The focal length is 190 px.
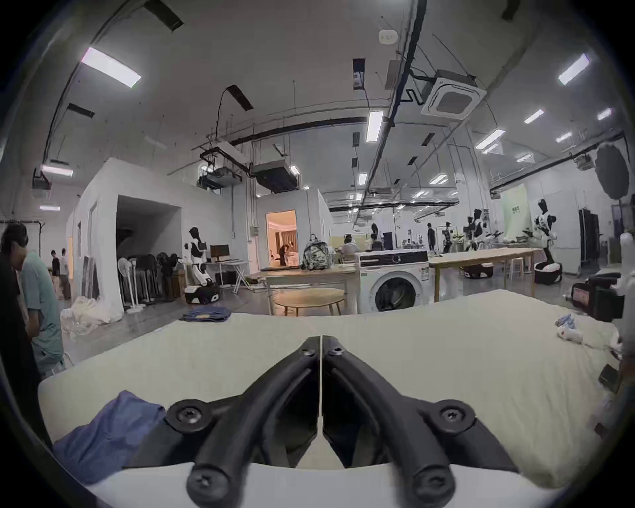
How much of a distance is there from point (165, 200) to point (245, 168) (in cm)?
275.6

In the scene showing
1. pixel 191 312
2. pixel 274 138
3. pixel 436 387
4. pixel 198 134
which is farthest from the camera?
pixel 274 138

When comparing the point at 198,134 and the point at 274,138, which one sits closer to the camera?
the point at 198,134

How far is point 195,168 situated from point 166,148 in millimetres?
1884

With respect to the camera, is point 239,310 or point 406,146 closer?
point 239,310

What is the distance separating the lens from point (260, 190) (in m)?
6.870

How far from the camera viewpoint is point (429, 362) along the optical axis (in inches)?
17.19

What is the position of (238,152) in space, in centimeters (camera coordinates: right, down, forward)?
(-191.7, -246.2, 387.3)

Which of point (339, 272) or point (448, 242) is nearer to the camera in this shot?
point (339, 272)

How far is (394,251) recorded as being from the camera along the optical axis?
56.47 inches

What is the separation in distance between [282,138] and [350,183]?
12.927 ft

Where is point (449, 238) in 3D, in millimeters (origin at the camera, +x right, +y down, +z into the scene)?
(4661, -548, 5590)

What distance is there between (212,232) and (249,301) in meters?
3.129

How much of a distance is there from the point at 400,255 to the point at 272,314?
1348 mm

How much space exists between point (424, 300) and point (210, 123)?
701.3 cm

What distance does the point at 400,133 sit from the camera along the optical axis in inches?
236.81

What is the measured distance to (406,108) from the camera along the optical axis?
4423mm

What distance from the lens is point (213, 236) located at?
5340 millimetres

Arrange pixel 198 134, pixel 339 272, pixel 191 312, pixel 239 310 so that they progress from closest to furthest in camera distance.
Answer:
1. pixel 191 312
2. pixel 339 272
3. pixel 239 310
4. pixel 198 134

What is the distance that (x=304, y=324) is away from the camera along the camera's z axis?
86.0cm

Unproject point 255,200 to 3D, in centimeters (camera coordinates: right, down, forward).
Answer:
(-231.5, -199.6, 660.1)

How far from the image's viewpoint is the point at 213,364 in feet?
1.578

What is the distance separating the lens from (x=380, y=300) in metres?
1.475
